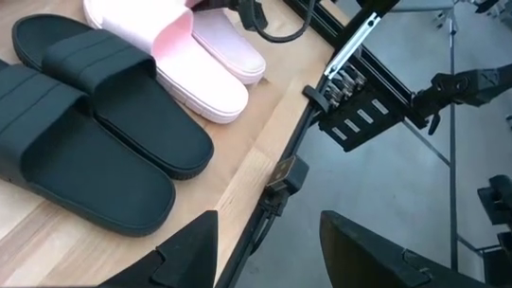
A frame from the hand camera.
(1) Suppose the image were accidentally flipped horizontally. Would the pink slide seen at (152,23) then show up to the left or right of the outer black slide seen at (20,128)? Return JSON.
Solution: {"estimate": "left"}
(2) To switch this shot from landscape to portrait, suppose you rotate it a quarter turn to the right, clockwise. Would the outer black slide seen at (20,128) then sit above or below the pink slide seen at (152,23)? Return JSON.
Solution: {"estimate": "above"}
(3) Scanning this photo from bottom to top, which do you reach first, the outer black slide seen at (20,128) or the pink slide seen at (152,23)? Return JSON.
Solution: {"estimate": "the outer black slide"}
